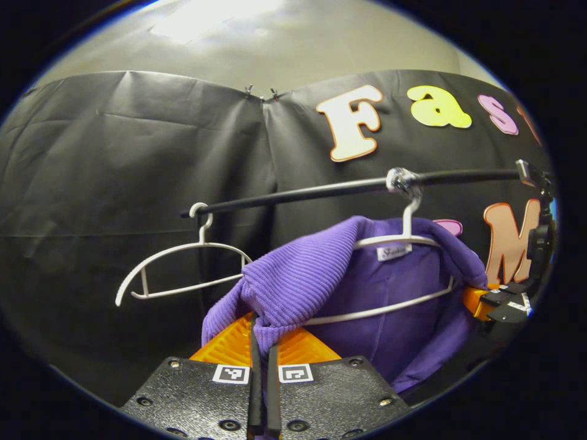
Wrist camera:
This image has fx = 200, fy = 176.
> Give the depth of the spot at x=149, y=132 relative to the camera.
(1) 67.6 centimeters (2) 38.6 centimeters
2
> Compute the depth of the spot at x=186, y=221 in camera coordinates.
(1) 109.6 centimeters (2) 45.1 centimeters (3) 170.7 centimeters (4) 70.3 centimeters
2
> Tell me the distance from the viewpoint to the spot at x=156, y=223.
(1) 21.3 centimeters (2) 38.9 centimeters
2
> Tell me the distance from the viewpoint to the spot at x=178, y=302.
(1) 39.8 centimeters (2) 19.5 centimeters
1
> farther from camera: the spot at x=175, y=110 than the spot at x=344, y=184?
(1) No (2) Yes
2
